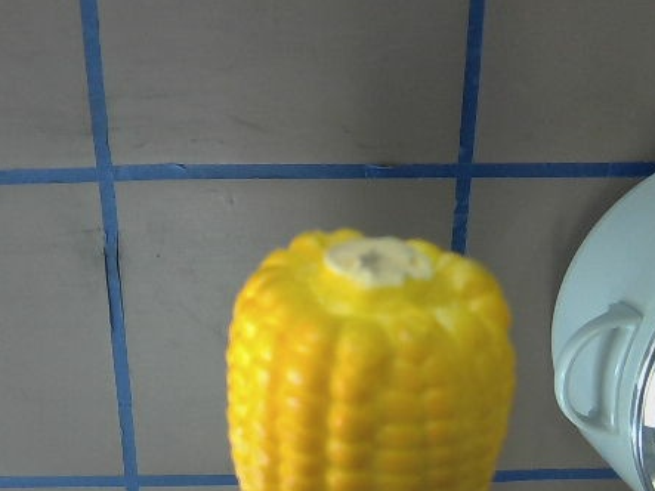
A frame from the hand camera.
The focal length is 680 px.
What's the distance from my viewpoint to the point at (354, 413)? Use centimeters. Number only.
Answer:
10.2
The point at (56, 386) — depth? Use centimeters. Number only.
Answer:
49.1
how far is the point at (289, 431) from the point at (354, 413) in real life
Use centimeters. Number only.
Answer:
1.2
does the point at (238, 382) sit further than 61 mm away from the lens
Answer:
yep
